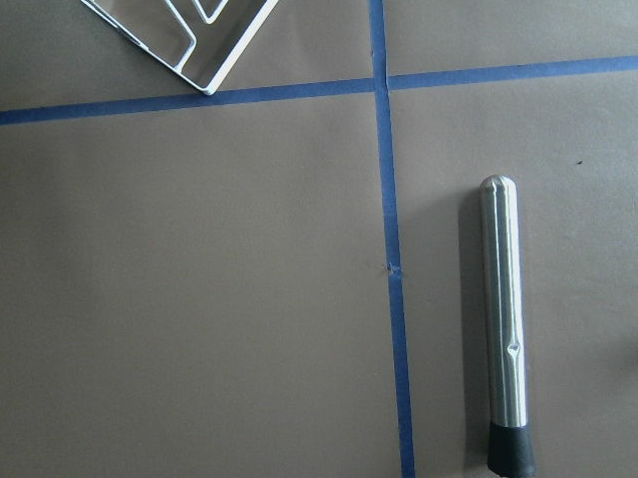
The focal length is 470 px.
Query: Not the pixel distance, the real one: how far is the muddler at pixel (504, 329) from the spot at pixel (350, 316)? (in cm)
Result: 10.7 centimeters
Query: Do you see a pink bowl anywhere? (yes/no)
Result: no
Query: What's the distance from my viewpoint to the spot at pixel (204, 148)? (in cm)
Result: 33.9 centimeters
